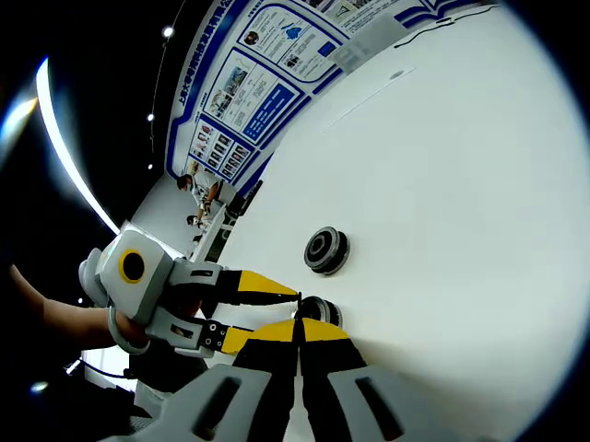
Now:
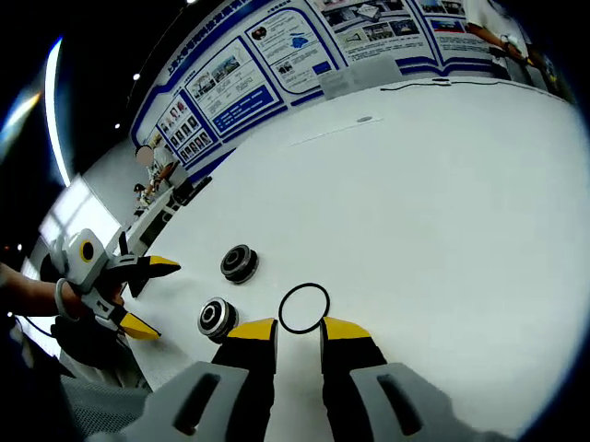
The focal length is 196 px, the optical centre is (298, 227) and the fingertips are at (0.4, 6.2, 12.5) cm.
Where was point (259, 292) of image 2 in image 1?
[358, 279]
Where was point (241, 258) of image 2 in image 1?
[329, 243]
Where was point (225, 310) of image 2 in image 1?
[325, 310]
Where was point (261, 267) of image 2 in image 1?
[354, 249]
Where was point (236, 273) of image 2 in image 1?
[326, 263]
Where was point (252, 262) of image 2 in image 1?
[342, 246]
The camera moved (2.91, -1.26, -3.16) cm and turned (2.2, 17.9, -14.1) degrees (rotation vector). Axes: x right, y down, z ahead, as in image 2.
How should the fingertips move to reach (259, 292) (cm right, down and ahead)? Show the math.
In image 1: (358, 279)
Lens distortion: too large to triangulate
Depth ≈ 17.7 cm
Right of the camera ≈ -3.7 cm
Down from the camera ≈ 6.2 cm
From the fingertips = (right, down, depth) − fingertips = (-3.7, 6.2, 17.7) − (0.4, 6.2, 12.5) = (-4.1, 0.0, 5.2) cm
Would closing now pinch that exact spot? no
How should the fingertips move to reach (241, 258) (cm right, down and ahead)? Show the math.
In image 1: (329, 243)
Lens distortion: too large to triangulate
Depth ≈ 19.6 cm
Right of the camera ≈ -5.9 cm
Down from the camera ≈ 3.2 cm
From the fingertips = (right, down, depth) − fingertips = (-5.9, 3.2, 19.6) − (0.4, 6.2, 12.5) = (-6.3, -3.0, 7.1) cm
Would closing now pinch that exact spot? no
